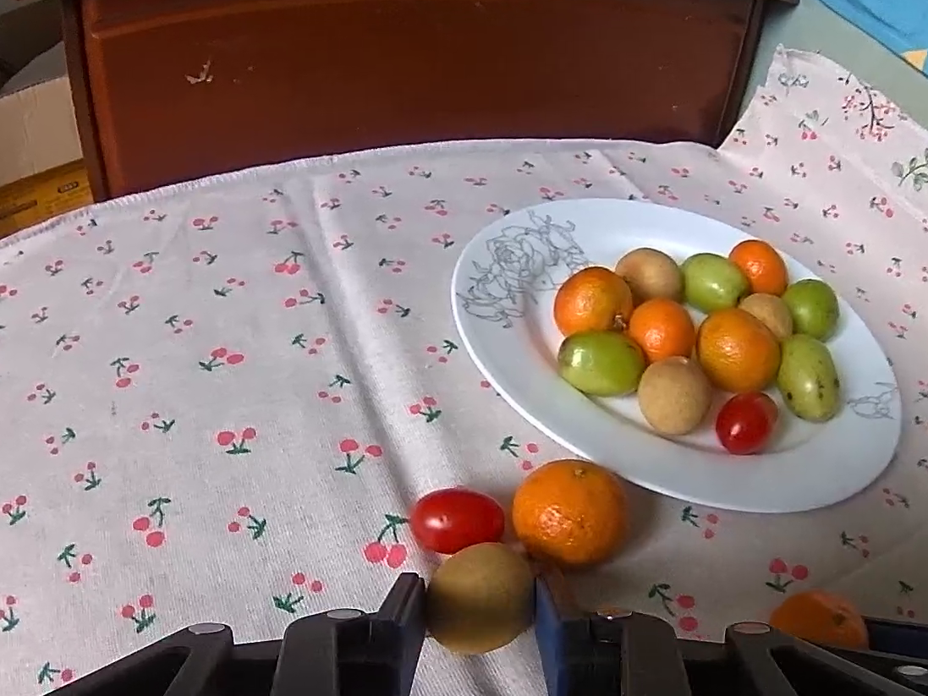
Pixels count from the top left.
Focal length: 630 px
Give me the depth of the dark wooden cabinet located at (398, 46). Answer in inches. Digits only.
12.2
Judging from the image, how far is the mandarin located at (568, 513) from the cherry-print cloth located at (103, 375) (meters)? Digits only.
0.190
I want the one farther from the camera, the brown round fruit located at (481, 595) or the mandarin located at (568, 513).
mandarin
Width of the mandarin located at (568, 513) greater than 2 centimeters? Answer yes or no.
yes
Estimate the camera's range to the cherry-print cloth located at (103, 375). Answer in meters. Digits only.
0.222
